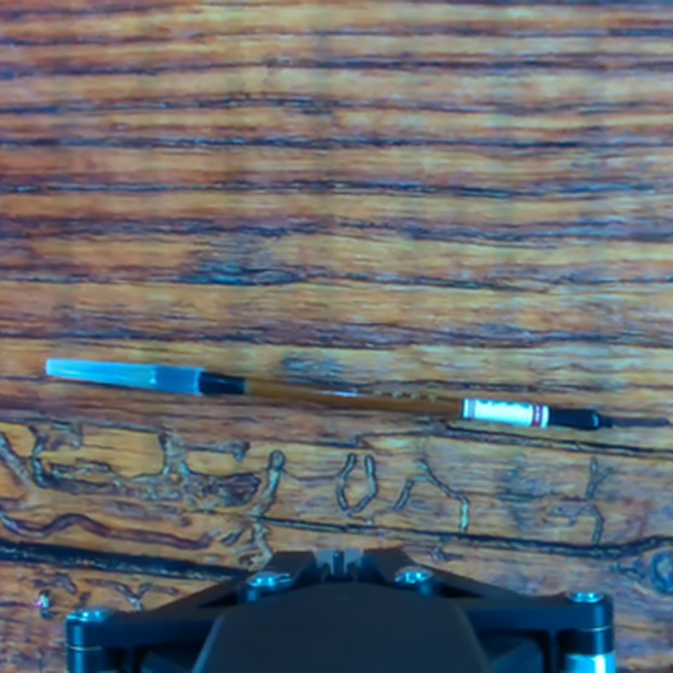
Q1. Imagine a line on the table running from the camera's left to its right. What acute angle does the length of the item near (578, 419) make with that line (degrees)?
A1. 0

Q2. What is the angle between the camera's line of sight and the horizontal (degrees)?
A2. 84

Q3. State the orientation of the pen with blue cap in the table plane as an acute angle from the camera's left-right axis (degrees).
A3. 6

